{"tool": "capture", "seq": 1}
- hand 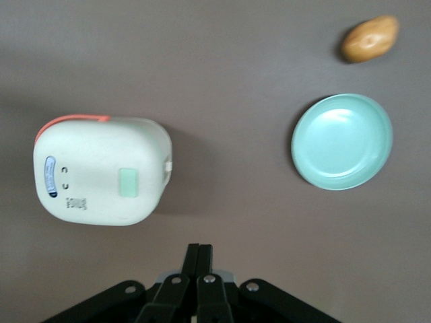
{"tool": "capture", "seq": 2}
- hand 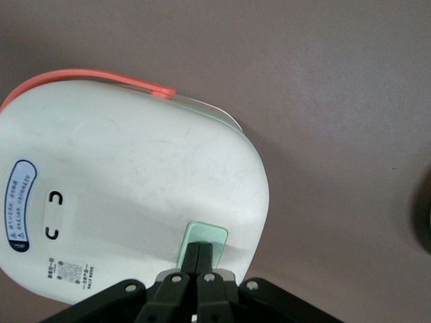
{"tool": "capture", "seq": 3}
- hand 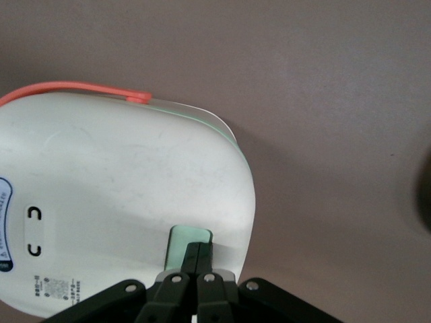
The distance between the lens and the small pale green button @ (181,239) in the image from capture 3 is 15.4 cm.
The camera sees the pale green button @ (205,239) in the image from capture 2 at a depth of 16.0 cm.
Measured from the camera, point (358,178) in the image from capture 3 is 33.2 cm away.
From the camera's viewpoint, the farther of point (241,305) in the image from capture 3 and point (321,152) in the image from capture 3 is point (321,152) in the image from capture 3.
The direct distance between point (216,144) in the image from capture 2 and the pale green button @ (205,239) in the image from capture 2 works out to 5.9 cm.
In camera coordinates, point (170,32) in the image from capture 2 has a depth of 29.3 cm.
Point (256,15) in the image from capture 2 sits 28.8 cm from the camera.
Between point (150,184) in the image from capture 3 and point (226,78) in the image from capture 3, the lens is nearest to point (150,184) in the image from capture 3.
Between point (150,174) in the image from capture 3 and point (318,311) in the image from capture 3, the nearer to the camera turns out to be point (318,311) in the image from capture 3.
